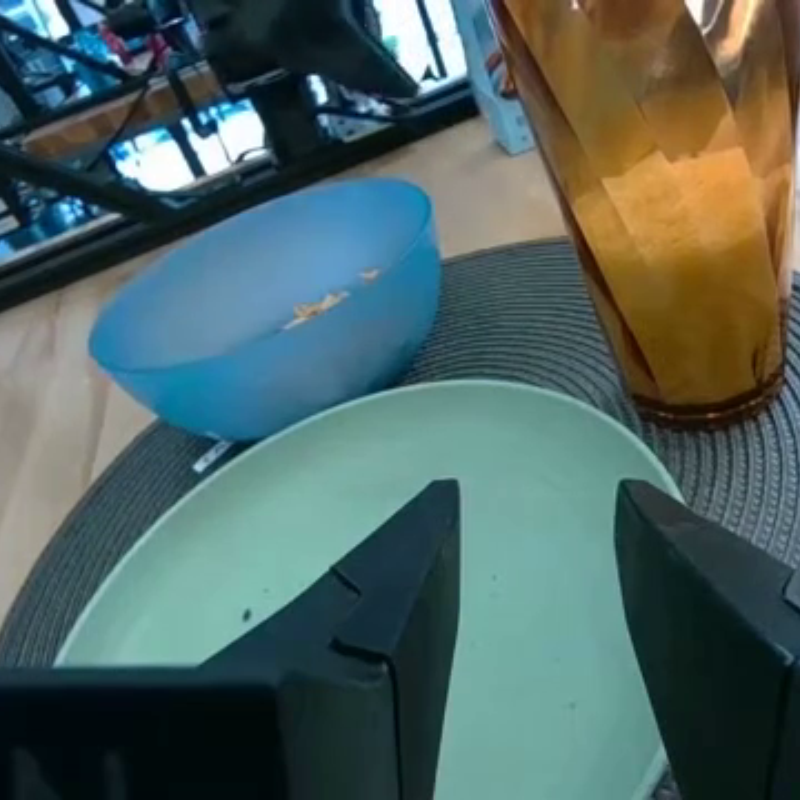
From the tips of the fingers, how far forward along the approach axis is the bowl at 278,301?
~12.3 in
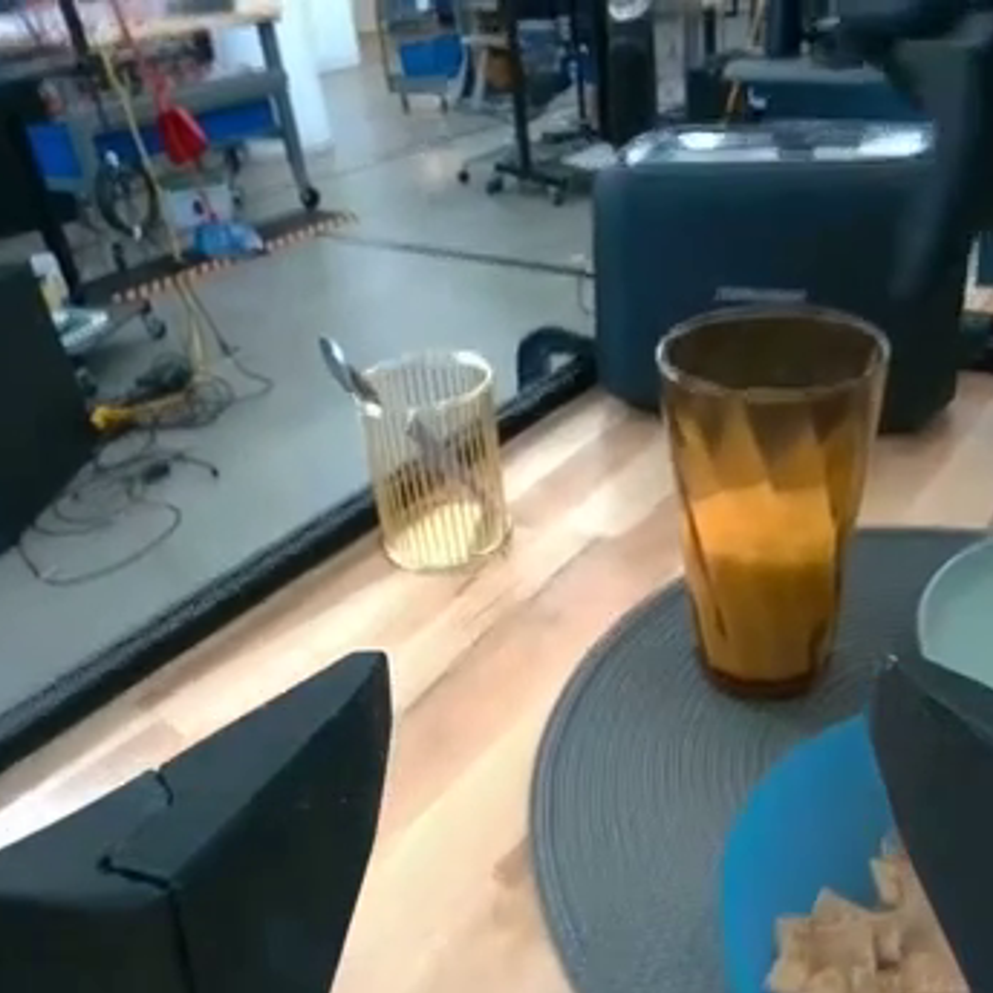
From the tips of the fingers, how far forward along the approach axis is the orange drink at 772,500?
~10.0 in
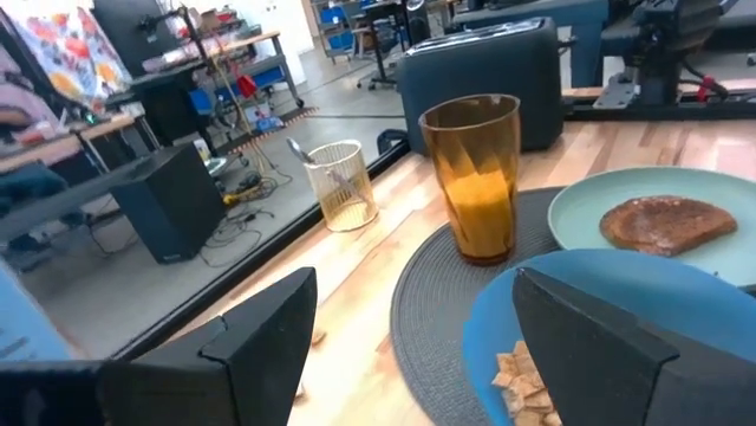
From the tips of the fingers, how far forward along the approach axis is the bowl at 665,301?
~5.3 in
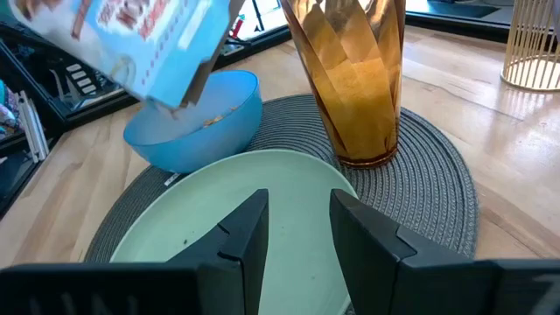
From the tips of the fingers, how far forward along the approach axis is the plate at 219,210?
~5.3 in
